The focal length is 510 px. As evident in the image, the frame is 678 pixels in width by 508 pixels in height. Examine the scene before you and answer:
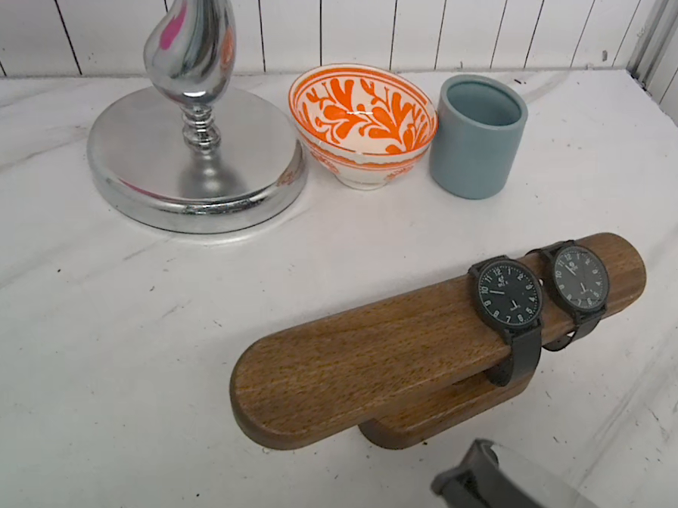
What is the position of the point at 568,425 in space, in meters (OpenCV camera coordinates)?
(0.152, 0.108, 0.306)

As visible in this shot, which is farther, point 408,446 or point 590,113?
point 590,113

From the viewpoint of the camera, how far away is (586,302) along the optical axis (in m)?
0.265

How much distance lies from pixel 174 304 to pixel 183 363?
4.2cm

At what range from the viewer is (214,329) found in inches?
13.71

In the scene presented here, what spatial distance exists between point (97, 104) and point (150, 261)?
163mm

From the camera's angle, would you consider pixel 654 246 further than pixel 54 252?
Yes

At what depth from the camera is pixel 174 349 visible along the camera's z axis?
33.8cm

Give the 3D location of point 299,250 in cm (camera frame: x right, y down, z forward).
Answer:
(-2.3, 0.0, 39.4)

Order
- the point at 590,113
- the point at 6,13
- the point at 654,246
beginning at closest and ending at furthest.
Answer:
the point at 654,246
the point at 6,13
the point at 590,113

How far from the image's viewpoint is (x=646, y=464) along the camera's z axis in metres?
0.288

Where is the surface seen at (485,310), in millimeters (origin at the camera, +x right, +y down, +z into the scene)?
(77, 28, 254)

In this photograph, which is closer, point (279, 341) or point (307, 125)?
point (279, 341)

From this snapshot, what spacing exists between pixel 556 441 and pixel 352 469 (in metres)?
0.132

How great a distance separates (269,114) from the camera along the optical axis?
458mm

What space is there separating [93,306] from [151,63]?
149 mm

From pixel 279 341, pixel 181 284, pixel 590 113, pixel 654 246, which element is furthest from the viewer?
pixel 590 113

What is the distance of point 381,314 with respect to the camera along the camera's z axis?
25.4cm

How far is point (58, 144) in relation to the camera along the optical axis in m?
0.448

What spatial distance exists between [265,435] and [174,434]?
0.101 metres

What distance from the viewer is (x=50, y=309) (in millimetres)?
354

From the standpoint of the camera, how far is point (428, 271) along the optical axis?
0.387m

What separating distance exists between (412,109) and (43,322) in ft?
0.959
